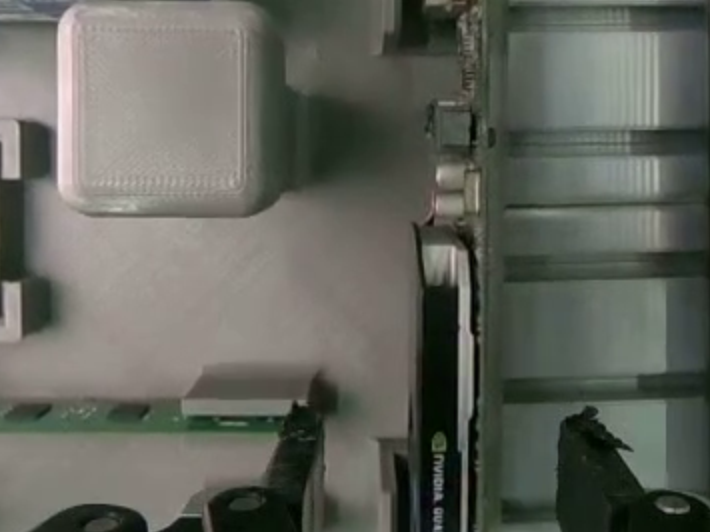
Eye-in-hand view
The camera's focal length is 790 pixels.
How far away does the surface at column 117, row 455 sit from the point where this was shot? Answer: approx. 25.6 centimetres
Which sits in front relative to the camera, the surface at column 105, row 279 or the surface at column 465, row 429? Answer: the surface at column 465, row 429
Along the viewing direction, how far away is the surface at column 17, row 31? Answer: approx. 23.9 centimetres
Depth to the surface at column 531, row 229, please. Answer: approx. 25.0 centimetres
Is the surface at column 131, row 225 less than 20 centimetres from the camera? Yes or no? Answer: no
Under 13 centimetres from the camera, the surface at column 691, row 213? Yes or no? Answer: no
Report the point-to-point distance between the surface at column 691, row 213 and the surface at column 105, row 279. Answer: approx. 18.6 centimetres
